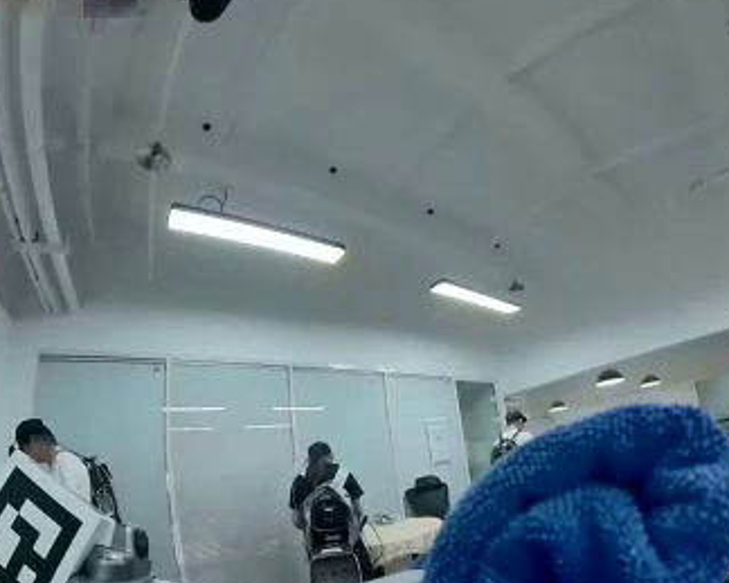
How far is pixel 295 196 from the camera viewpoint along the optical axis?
10.931ft

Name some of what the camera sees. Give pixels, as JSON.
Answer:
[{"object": "cloth", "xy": [572, 545]}]

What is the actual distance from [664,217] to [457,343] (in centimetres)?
326.2

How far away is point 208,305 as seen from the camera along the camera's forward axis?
3.340m

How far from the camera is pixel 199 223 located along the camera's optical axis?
231.6cm

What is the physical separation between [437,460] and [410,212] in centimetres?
283.2

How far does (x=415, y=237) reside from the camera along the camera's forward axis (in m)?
3.752

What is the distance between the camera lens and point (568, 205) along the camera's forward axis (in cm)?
336.4

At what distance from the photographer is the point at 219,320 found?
3.330 meters

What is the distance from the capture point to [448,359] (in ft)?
14.835

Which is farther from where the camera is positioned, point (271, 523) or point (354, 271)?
point (354, 271)

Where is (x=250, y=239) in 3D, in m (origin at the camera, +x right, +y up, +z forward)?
(-0.775, 0.365, 2.488)

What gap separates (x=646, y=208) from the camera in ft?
10.150

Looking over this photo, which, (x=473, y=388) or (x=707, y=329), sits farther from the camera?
(x=473, y=388)

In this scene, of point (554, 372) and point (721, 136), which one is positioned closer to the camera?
point (721, 136)

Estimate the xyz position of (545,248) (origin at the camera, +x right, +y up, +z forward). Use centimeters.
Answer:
(223.5, 65.7, 402.8)

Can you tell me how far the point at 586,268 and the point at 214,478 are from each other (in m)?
4.953

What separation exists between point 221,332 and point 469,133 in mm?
2762
